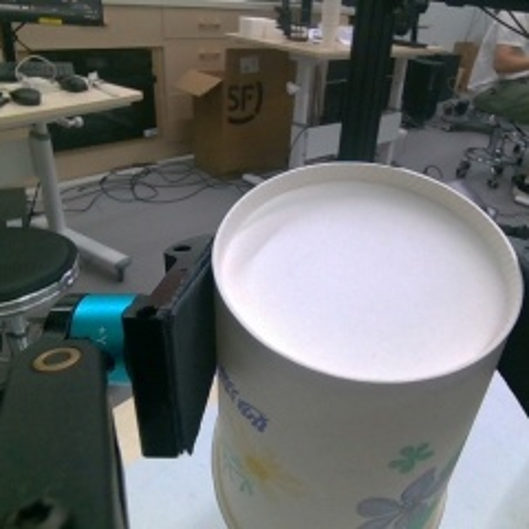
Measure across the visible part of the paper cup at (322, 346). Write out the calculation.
True size ≈ 4.9 cm
Edges: (218, 345), (498, 348)
Apparent size = √((498 - 218)² + (348 - 345)²) = 280 px
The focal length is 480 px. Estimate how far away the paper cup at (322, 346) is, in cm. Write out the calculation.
Depth = focal length · true size / apparent size = 480 · 4.9 / 280 = 8.4 cm
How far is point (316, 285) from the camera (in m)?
0.090
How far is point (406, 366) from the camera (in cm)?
7.8
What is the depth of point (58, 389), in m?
0.062
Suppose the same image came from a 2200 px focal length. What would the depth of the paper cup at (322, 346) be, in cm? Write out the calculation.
Depth = focal length · true size / apparent size = 2200 · 4.9 / 280 = 38.5 cm
